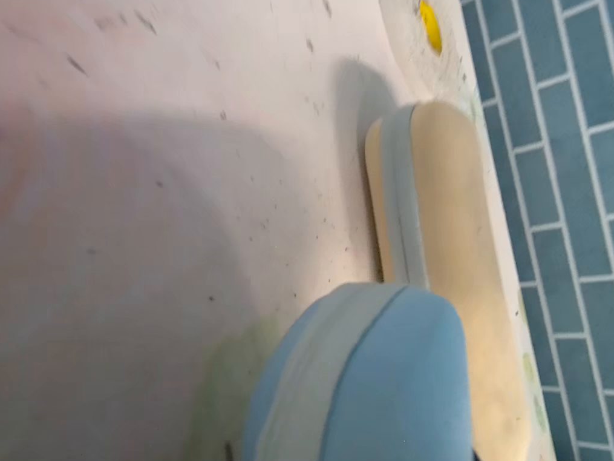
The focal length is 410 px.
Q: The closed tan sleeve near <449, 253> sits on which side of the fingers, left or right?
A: right
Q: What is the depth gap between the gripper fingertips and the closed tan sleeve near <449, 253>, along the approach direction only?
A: 3.2 in
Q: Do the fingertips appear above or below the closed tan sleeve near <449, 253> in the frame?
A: below
